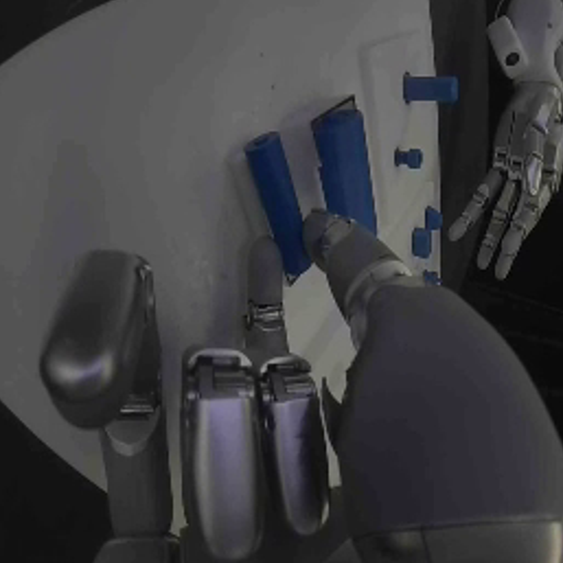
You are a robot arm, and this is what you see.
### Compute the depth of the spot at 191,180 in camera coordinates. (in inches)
Looks like 4.7 in.

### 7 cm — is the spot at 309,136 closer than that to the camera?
No.

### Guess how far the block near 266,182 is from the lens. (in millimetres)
Estimated at 128 mm.

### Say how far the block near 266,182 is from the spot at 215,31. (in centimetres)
It's about 6.0 cm.

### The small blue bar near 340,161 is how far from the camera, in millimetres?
It's 141 mm away.

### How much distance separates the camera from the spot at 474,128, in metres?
Looks like 0.408 m.

